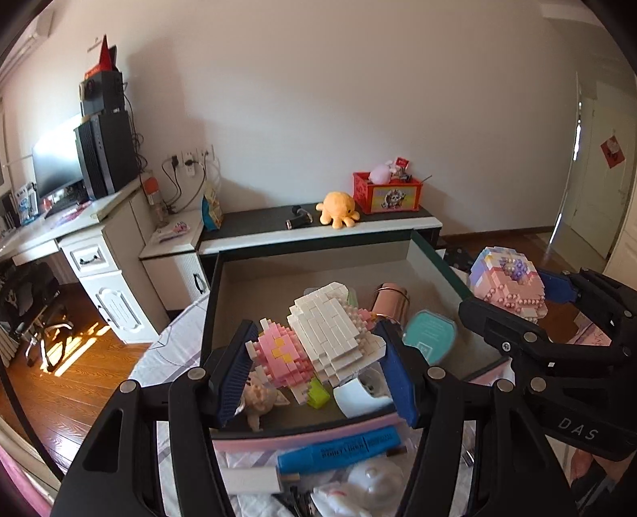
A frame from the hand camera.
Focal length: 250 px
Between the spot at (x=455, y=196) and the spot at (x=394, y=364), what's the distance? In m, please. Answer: 1.781
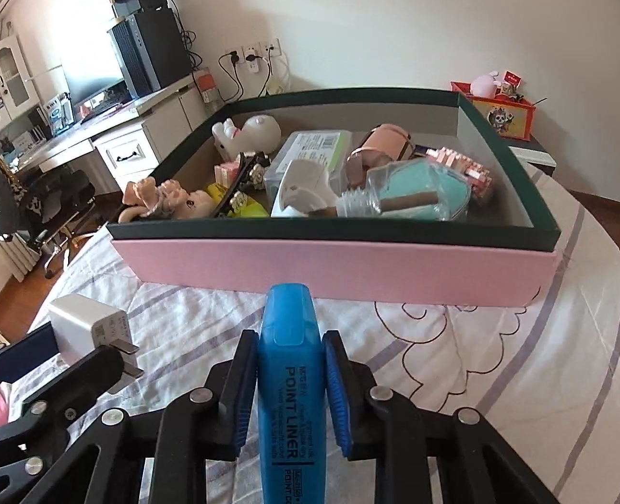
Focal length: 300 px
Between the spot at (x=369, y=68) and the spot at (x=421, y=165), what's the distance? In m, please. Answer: 1.163
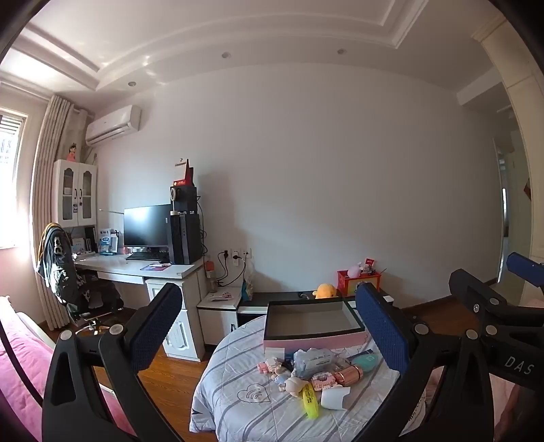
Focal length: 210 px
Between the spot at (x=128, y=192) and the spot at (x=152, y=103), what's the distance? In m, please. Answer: 1.011
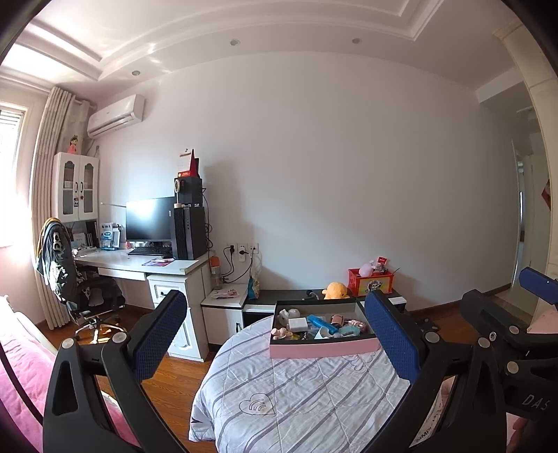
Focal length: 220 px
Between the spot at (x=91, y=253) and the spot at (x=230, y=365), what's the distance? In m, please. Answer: 1.991
